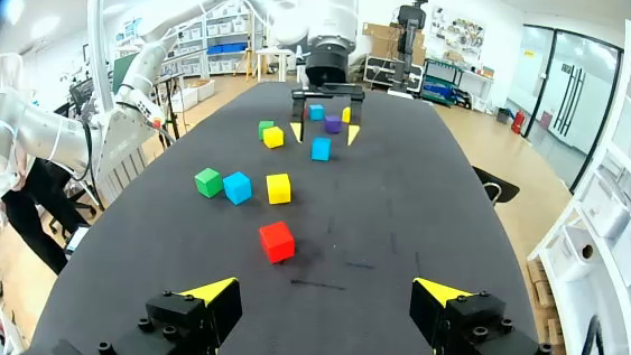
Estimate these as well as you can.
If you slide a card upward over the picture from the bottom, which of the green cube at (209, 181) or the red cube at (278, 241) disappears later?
the green cube

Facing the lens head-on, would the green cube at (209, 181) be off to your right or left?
right

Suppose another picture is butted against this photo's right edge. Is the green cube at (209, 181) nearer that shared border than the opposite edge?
no

